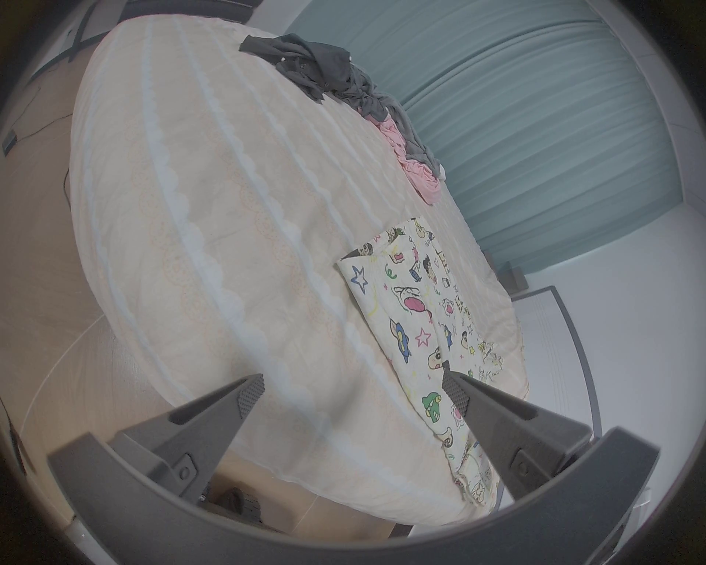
### Note to self: check how much farther point x=474, y=128 is from the camera than point x=405, y=454. Report lengths in mm. Answer in JSON.
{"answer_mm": 800}

### Has point x=493, y=321 got more than 1000 mm of space between it and the camera? Answer in JSON.
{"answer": false}

### Farther one, point x=267, y=185 or point x=464, y=222? Answer in JSON.
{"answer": "point x=464, y=222"}

### Which is nearer to us in this shot, point x=246, y=331 or point x=435, y=192? Answer in JSON.
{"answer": "point x=246, y=331"}

### Let me check the distance from point x=493, y=321 to point x=246, y=331. Report lengths in mm. Answer in JSON.
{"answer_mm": 834}

